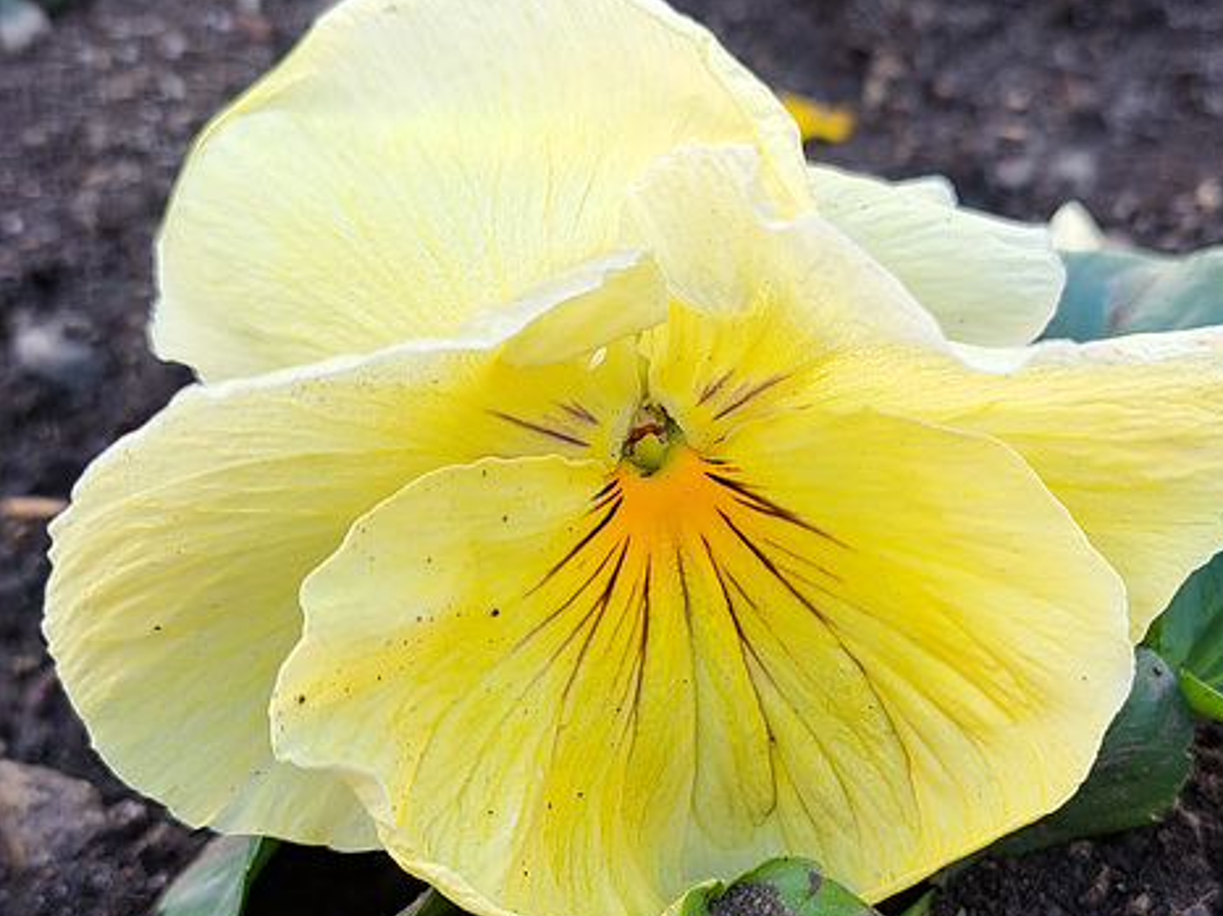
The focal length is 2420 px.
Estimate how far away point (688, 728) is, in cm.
15.5
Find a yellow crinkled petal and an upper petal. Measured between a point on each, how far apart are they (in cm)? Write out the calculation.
Yellow crinkled petal: pixel (709, 665), depth ≈ 15.4 cm
Upper petal: pixel (442, 156), depth ≈ 15.0 cm
Gap across the image ≈ 3.6 cm
Depth gap = 15.4 − 15.0 = 0.4 cm
Distance = √(gap across the image² + depth gap²) = √(3.6² + 0.4²) = 3.6 cm
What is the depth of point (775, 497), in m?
0.149
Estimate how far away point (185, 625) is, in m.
0.149
